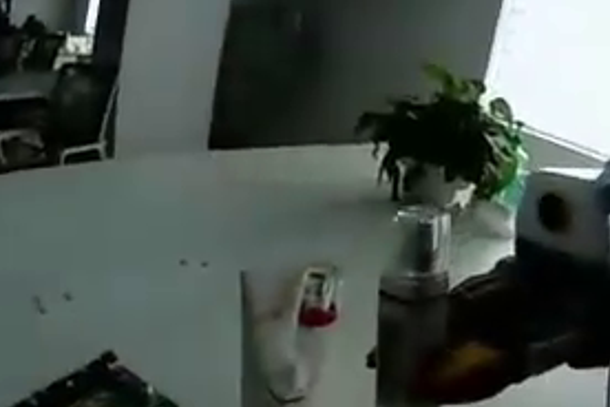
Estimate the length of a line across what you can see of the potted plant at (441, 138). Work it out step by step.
Actual size ≈ 31.8 cm
Opposite edges: (409, 97), (488, 198)
Apparent size = √((488 - 409)² + (198 - 97)²) = 128 px
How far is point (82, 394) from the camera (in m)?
0.386
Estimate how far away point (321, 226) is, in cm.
92.2
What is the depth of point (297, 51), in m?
3.282
